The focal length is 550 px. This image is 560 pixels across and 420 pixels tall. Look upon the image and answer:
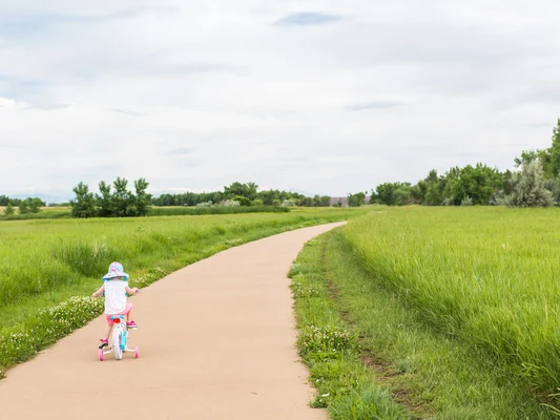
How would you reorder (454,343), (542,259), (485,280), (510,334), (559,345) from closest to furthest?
(559,345) < (510,334) < (454,343) < (485,280) < (542,259)

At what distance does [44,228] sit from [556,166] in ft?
174

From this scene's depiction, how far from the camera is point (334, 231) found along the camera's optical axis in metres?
34.7

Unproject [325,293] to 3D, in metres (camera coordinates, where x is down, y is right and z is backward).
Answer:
(1.84, 0.99, -12.16)

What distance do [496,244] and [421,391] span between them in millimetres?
9766

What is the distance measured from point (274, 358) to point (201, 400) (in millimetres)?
1708

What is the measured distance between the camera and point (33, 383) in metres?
6.52

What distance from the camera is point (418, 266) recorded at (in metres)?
10.7

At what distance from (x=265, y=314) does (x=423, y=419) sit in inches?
210

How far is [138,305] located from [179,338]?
10.6 feet

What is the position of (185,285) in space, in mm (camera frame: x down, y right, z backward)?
(1899, -2387, -14030)

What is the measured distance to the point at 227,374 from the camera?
21.9ft

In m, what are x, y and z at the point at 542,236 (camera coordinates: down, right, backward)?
(0.81, 7.97, -16.66)

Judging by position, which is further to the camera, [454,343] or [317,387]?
[454,343]

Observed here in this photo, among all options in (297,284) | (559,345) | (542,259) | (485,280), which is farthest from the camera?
(297,284)

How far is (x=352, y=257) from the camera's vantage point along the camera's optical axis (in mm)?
18319

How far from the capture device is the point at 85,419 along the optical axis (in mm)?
5343

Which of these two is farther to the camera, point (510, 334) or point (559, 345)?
point (510, 334)

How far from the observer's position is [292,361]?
7150 millimetres

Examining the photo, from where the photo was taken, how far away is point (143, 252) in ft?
65.4

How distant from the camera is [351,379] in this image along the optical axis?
6170 millimetres

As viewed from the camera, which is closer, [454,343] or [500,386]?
[500,386]

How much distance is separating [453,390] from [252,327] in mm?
4121
